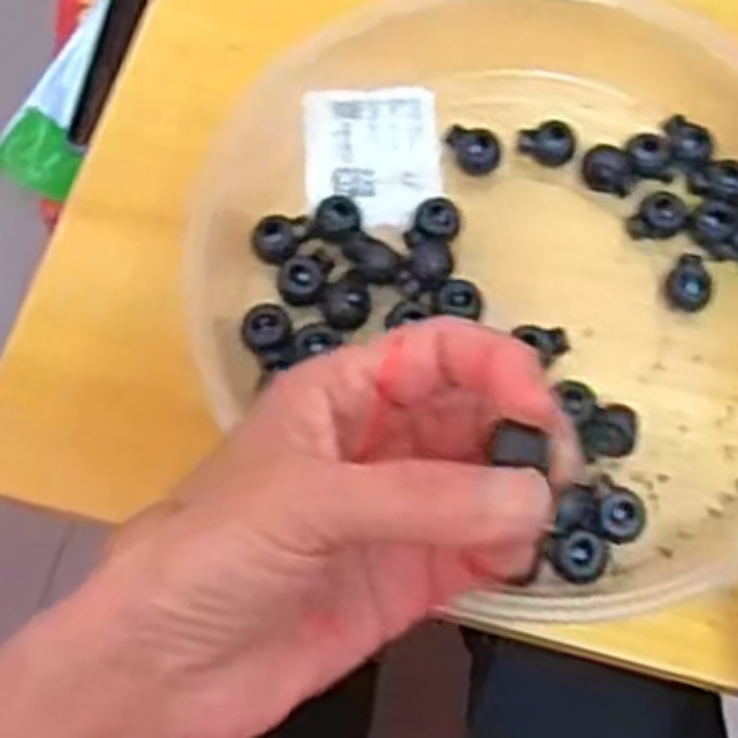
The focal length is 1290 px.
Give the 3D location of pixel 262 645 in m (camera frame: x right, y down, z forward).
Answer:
(-0.023, 0.061, 0.300)

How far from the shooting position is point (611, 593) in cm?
42.3

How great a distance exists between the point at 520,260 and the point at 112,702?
230mm

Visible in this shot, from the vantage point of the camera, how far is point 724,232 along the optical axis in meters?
0.456

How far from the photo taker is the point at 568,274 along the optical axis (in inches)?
18.16

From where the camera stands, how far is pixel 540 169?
0.474 m

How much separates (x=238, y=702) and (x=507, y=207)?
0.230 meters

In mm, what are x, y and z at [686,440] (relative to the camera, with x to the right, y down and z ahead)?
(109, 24, 444)

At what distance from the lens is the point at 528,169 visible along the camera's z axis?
0.475 metres

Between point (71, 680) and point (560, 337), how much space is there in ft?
0.708

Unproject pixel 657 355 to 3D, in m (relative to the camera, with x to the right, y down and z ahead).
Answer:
(0.103, -0.005, 0.456)

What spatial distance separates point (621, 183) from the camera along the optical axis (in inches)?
18.22

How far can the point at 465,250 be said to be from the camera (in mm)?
462

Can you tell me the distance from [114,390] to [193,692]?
197mm

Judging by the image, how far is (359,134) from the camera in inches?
18.84

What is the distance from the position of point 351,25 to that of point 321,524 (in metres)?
0.243

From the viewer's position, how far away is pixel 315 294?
0.443 meters
